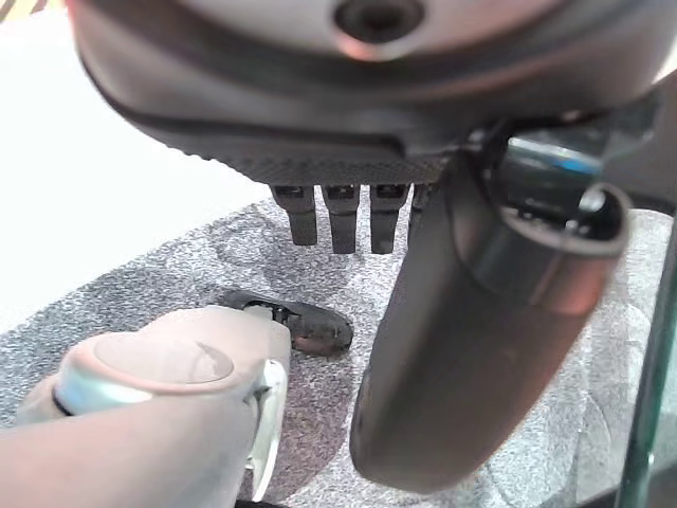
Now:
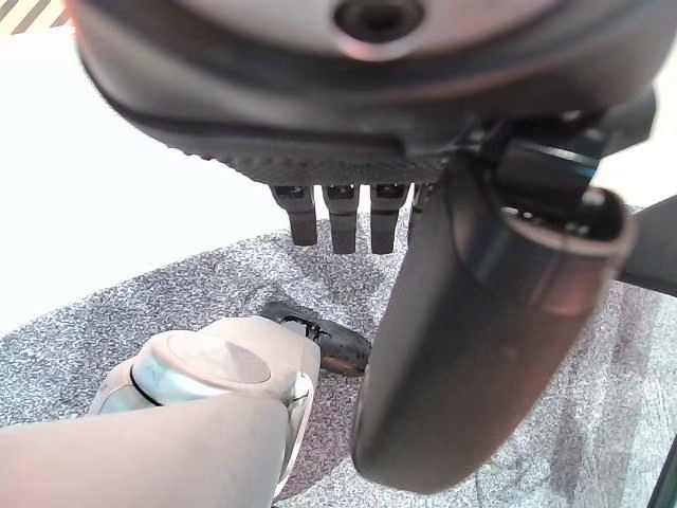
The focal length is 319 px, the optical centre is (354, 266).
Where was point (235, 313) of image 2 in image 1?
[196, 309]
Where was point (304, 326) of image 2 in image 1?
[269, 309]
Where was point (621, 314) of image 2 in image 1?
hidden
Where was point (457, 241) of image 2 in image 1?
on the gripper
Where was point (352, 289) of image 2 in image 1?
[318, 264]
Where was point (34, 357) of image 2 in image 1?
out of view
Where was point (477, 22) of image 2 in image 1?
on the gripper
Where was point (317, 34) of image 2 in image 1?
on the gripper
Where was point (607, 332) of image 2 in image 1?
hidden
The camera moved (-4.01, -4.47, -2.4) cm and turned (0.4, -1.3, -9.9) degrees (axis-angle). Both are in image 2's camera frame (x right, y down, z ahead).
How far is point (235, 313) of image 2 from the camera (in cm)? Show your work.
In image 1: (196, 309)
Lens distortion: small
Without the rotation = (196, 309) rotated by (-0.4, 1.3, 9.9) degrees = (200, 284)
Parallax in x = 200 − 235 = -35 px
Pixels from centre = 200 − 354 = -154 px
Depth = (focal length × move right − pixels from centre × move ahead) / parallax = (319 × (-4.01) − (-154) × (-2.4)) / (-35) = (-1279.19 − 369.6) / (-35) = -1648.79 / (-35) = 47.1 cm
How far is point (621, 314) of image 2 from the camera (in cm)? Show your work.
In image 1: hidden, so can't triangulate
Depth ≈ 58.1 cm
